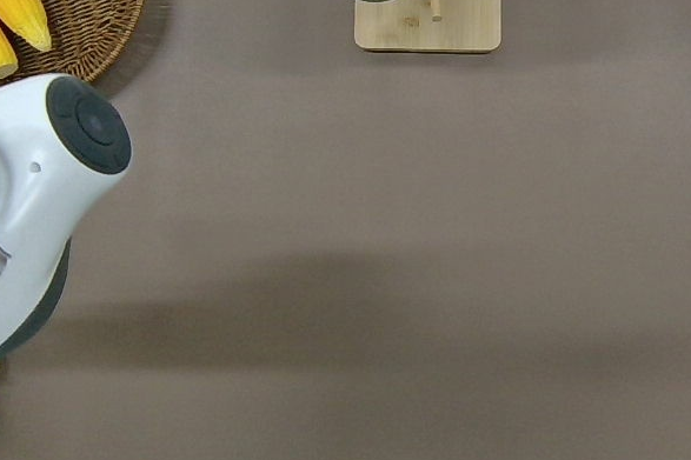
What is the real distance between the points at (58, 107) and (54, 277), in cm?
9.8
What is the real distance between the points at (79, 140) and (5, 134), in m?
0.04
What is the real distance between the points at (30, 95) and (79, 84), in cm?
3.3
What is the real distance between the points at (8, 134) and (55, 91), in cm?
3.5
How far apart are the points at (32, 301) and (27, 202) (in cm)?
5.5
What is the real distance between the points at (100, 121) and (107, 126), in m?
0.005
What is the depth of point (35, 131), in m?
0.46
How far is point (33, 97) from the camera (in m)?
0.47
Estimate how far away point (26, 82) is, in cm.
48.3
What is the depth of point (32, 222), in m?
0.45
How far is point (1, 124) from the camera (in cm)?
46.7
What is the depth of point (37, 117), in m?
0.46
